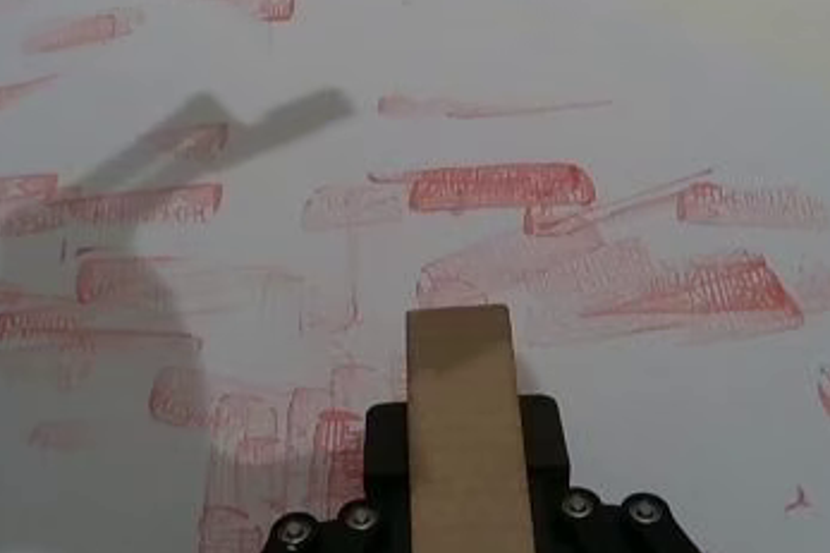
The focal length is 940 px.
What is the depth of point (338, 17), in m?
0.212
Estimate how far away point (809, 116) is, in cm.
19.1
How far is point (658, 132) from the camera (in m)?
0.190
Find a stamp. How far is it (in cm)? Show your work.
Location: (460, 384)
Endpoints: (409, 470), (526, 463)
Span in the image = sqrt((526 - 409)**2 + (470 - 463)**2) = 117 px
True span ~ 1.8 cm
Distance from the camera = focal length * true span / span in the image = 940 * 1.8 / 117 = 14.5 cm
